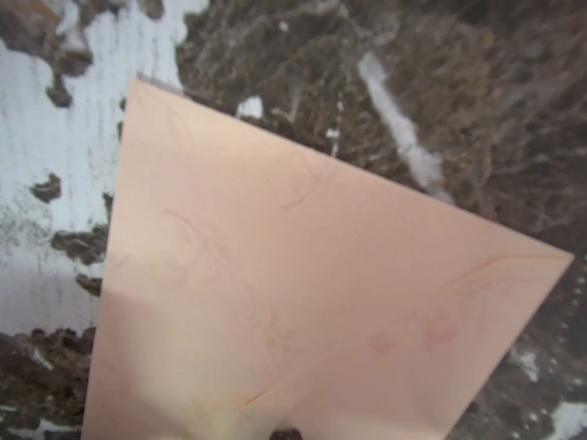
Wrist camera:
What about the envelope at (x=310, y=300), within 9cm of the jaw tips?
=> Yes
